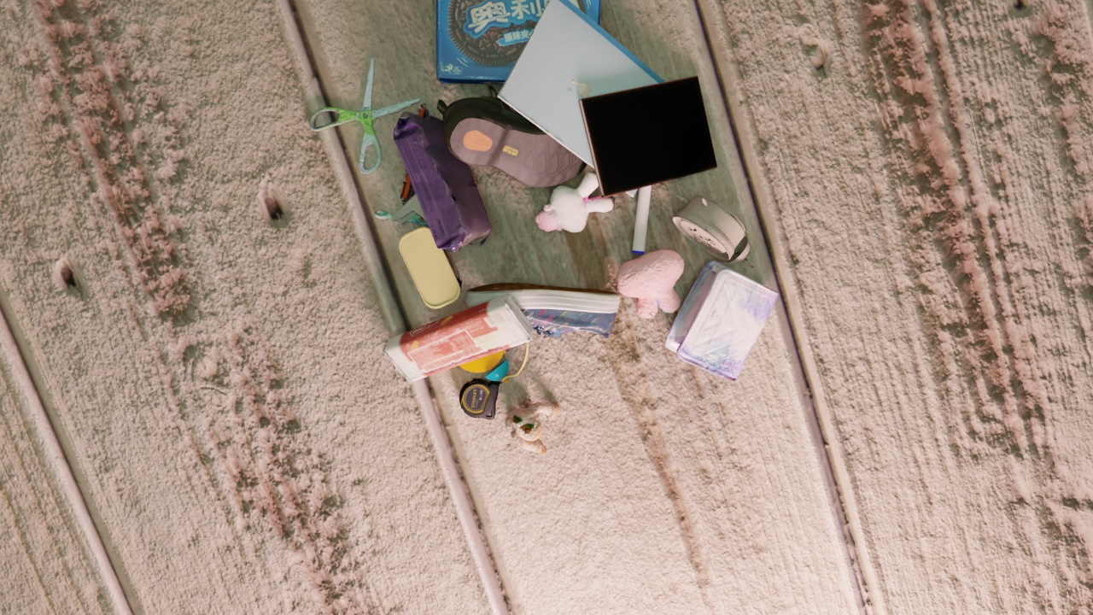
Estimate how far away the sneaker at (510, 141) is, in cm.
115.2
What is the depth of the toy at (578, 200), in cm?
118.7
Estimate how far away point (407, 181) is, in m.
1.170
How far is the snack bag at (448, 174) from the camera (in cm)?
112.8
